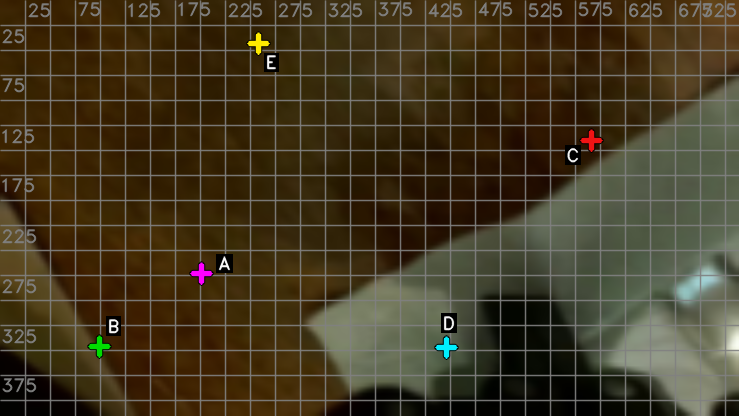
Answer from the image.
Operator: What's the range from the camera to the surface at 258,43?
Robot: 0.167 meters from the camera.
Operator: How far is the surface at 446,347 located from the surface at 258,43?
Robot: Just about 0.072 meters.
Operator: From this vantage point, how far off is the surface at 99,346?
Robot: I'd say 0.192 meters.
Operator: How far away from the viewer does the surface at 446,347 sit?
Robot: It's roughly 0.176 meters from the lens.
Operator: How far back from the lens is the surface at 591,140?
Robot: The camera is 0.166 meters from the surface at 591,140.
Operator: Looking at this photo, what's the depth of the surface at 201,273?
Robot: 0.185 meters.
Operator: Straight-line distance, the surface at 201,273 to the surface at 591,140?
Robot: approx 0.086 meters
